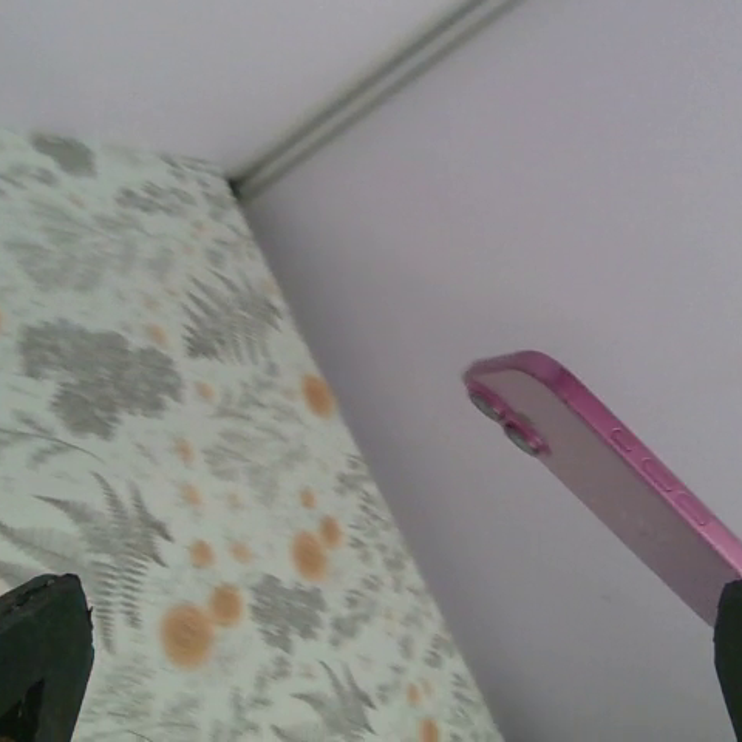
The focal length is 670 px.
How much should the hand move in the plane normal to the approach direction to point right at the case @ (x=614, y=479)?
6.4 centimeters right, 4.3 centimeters down
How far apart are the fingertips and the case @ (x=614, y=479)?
12.4 centimeters
